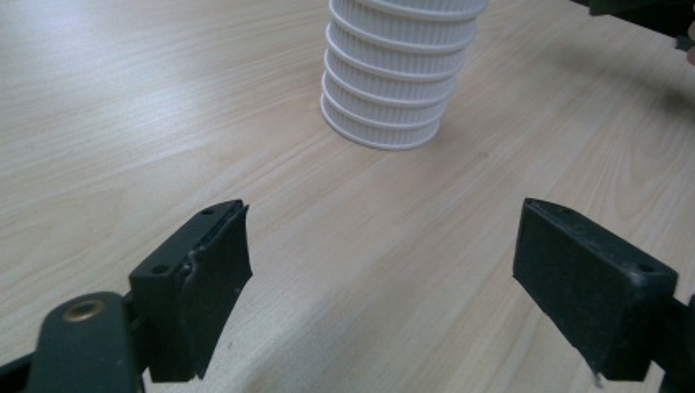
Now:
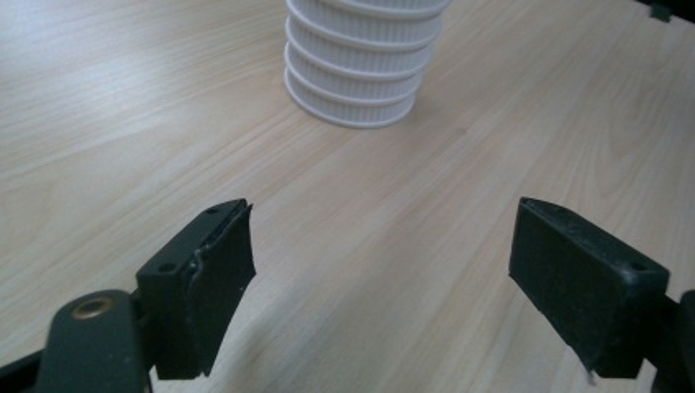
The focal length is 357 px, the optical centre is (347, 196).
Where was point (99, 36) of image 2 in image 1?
[161, 66]
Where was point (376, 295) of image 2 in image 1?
[401, 300]
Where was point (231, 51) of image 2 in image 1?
[274, 79]
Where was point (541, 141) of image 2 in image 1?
[561, 166]
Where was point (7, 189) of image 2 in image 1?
[87, 193]
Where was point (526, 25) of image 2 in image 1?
[549, 57]
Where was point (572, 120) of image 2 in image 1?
[593, 147]
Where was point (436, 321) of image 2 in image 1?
[457, 327]
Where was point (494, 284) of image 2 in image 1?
[512, 295]
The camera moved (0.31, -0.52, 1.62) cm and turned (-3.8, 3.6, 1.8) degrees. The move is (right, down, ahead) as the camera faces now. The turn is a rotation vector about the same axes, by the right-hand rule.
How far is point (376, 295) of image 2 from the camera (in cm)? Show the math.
Match in image 1: (401, 300)
Lens distortion: small
With the camera's turn undone = (401, 300) rotated by (3.8, -3.6, -1.8) degrees = (380, 273)
Disparity in y = 273 − 295 = -22 px
Pixels from centre = 273 − 196 = 77 px
Depth = (focal length × move down − pixels from centre × move ahead) / disparity = (357 × (-0.52) − 77 × 1.62) / (-22) = (-185.64 − 124.74) / (-22) = -310.38 / (-22) = 14.1 cm
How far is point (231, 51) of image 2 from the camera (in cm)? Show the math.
Match in image 1: (274, 79)
Lens distortion: small
With the camera's turn undone = (274, 79) rotated by (3.8, -3.6, -1.8) degrees = (244, 53)
Disparity in x = 244 − 231 = 13 px
Pixels from centre = 244 − 347 = -103 px
Depth = (focal length × move right − pixels from centre × move ahead) / disparity = (357 × 0.31 − (-103) × 1.62) / 13 = (110.67 − (-166.86)) / 13 = 277.53 / 13 = 21.3 cm
